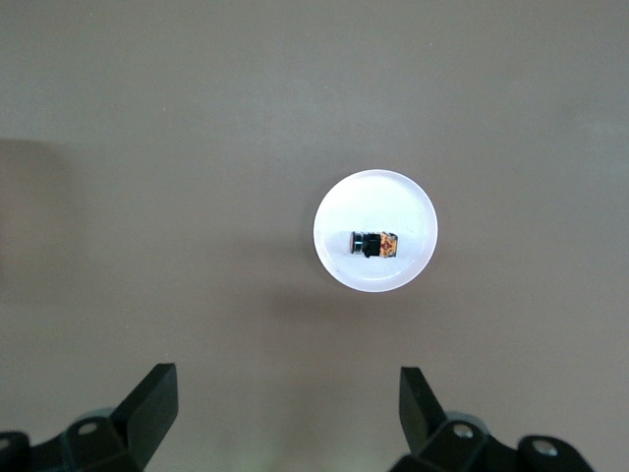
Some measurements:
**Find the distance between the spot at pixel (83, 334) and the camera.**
62.4 centimetres.

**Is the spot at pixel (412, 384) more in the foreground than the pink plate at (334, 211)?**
Yes.

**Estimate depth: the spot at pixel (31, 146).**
57.6 centimetres.

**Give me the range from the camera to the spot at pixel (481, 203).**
57.9 centimetres.

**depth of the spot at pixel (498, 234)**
58.7 centimetres.

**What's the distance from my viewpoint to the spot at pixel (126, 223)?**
59.3 centimetres.

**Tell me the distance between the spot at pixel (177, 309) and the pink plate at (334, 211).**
29.8 centimetres.

